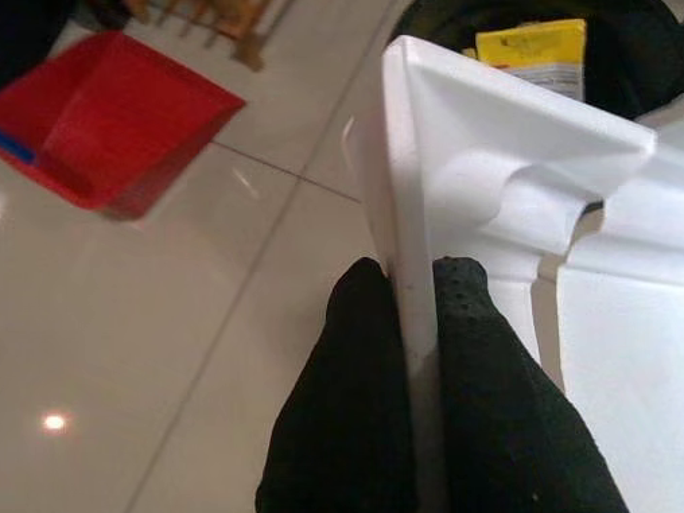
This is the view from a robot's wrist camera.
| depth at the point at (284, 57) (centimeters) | 80.5 |
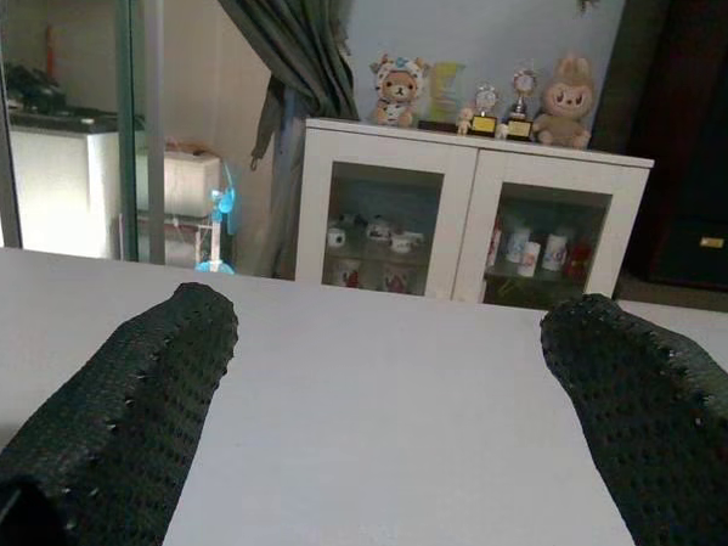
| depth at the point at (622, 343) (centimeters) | 8.4 |
